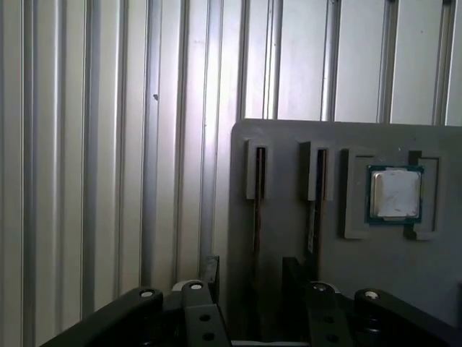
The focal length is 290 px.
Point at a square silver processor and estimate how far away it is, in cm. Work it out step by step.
Location: (395, 187)
Edges: (395, 219), (396, 168)
Apparent size = √((396 − 395)² + (219 − 168)²) = 51 px
True size ≈ 3.2 cm
Distance from the camera = focal length × true size ÷ apparent size = 290 × 3.2 ÷ 51 = 18.2 cm
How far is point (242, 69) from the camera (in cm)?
18.9
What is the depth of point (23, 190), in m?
0.190
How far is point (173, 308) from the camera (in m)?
0.101
